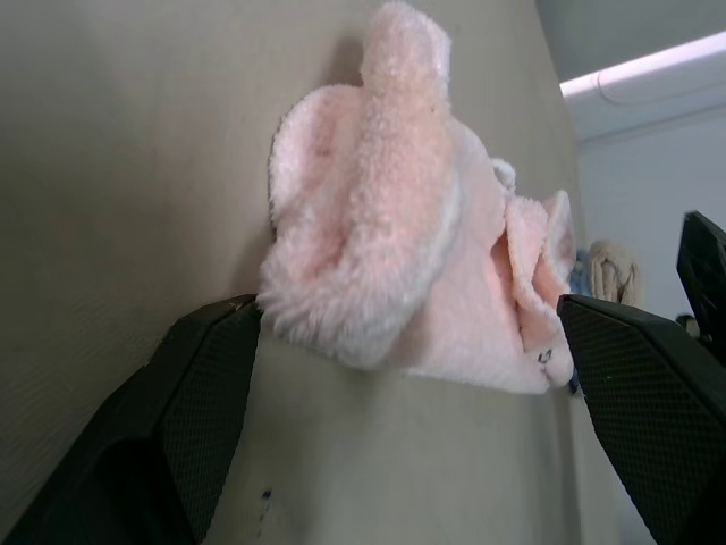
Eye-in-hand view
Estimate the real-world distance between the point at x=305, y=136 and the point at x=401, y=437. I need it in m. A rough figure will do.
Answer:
The distance is about 0.11 m.
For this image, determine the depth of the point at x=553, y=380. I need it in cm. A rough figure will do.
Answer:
23 cm, roughly.
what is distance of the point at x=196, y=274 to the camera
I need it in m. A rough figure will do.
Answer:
About 0.09 m.
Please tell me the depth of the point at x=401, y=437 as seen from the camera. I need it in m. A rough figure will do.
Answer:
Around 0.16 m.
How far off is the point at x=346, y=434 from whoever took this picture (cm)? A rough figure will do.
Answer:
About 13 cm from the camera.
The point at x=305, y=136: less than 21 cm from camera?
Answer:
Yep
